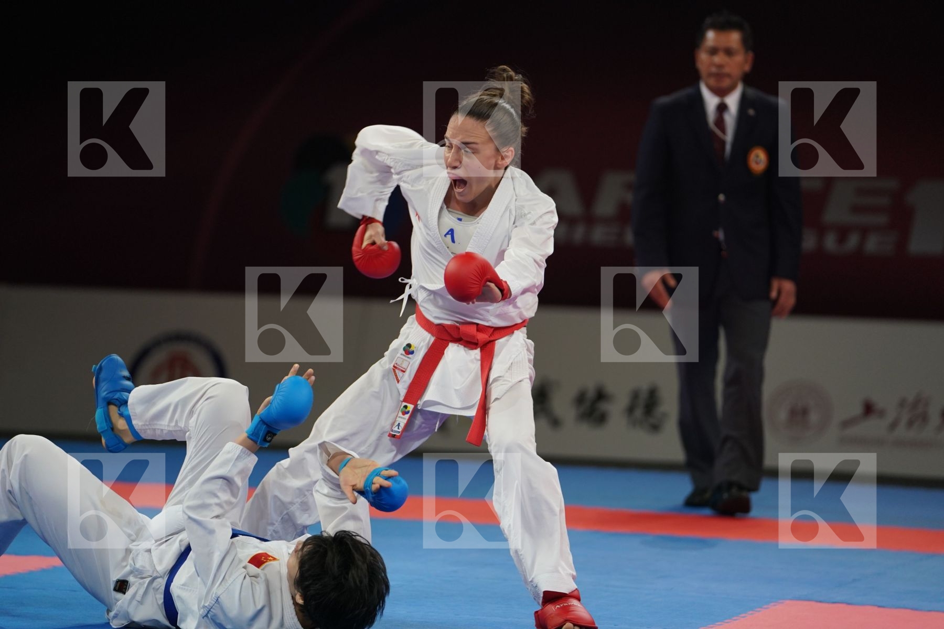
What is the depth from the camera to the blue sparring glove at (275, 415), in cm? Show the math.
Edge pixels: (307, 379), (258, 447)
True size across the view ≈ 19.8 cm
Apparent size = √((307 - 258)² + (447 - 379)²) = 84 px
Focal length ≈ 4770 px
Distance from the camera = focal length · true size / apparent size = 4770 · 19.8 / 84 = 1124.4 cm
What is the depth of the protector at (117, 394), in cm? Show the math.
Edge pixels: (108, 355), (121, 450)
True size across the view ≈ 23.9 cm
Apparent size = √((121 - 108)² + (450 - 355)²) = 96 px
Distance from the camera = focal length · true size / apparent size = 4770 · 23.9 / 96 = 1187.5 cm
